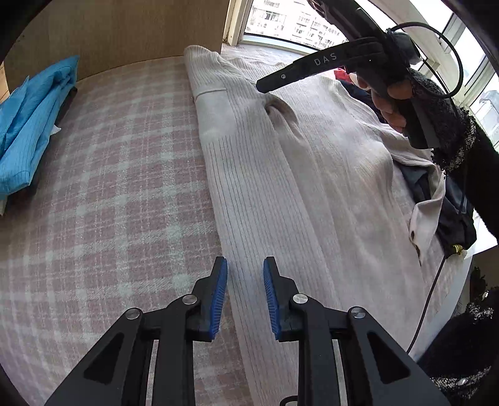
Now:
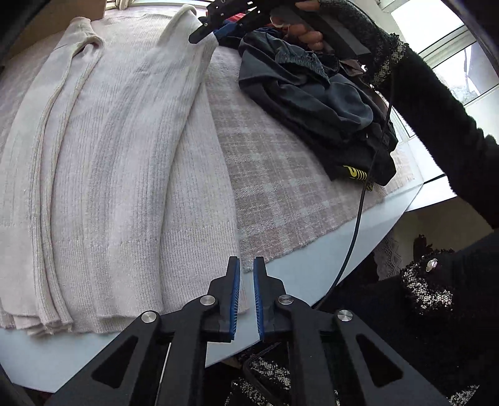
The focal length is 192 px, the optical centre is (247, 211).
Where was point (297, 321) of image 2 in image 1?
on the gripper
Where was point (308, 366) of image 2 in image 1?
on the gripper
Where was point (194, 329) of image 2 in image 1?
on the gripper
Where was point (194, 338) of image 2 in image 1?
on the gripper
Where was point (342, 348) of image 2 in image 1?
on the gripper
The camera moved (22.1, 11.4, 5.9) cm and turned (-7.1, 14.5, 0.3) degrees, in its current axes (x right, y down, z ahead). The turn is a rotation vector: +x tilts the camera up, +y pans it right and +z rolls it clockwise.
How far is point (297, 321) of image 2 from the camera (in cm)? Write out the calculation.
In image 1: it moves with the camera, so can't triangulate
Depth by eye ≈ 6.4 cm
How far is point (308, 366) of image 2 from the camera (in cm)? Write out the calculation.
In image 1: it moves with the camera, so can't triangulate
Depth by eye ≈ 4.2 cm
